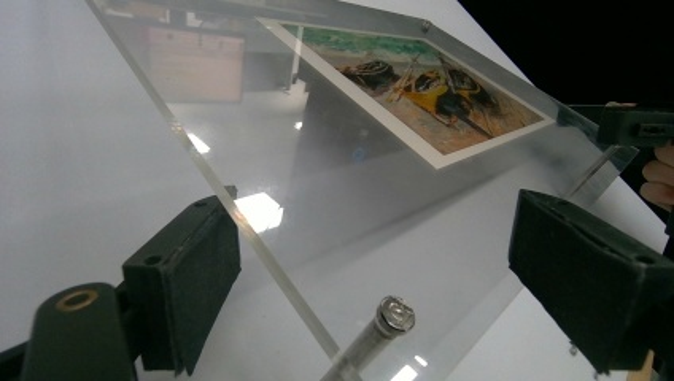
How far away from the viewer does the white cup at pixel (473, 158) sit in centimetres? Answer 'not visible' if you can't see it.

not visible

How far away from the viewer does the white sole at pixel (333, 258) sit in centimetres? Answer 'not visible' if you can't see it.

not visible

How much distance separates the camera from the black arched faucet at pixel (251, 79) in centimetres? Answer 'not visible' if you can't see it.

not visible

